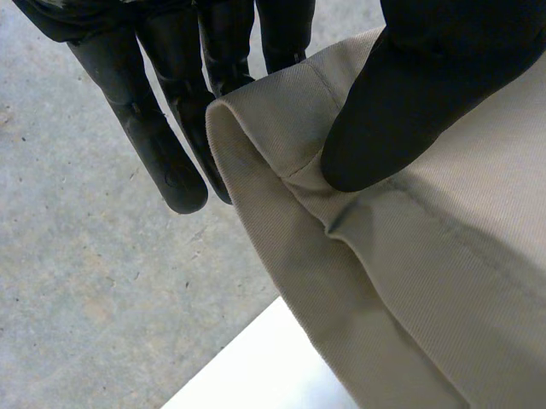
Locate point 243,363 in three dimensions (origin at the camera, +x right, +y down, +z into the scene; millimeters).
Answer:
(-36, 185, 394)

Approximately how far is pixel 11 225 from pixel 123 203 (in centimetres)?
12.9

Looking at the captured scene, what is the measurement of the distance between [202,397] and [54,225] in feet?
0.92

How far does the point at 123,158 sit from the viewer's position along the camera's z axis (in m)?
0.45

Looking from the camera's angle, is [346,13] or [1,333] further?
[346,13]

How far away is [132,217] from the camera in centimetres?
44.4

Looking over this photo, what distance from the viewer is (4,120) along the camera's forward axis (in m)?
0.41

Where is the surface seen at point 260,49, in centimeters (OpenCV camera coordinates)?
(-2.1, -24.8, 52.3)

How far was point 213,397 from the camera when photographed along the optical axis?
374mm

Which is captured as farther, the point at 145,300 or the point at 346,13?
the point at 346,13

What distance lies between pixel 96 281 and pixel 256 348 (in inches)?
8.65

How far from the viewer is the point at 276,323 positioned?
0.42 m

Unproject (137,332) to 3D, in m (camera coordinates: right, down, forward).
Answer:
(-0.177, 0.164, 0.433)

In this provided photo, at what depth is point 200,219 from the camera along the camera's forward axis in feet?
1.54

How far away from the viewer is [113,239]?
1.426ft

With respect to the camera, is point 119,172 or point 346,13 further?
point 346,13

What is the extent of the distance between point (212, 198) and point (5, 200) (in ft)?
0.82

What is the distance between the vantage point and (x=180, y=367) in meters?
0.44

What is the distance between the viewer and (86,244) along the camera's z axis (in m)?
0.42

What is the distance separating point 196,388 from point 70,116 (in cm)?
38.5

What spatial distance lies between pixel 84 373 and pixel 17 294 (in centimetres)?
12.7
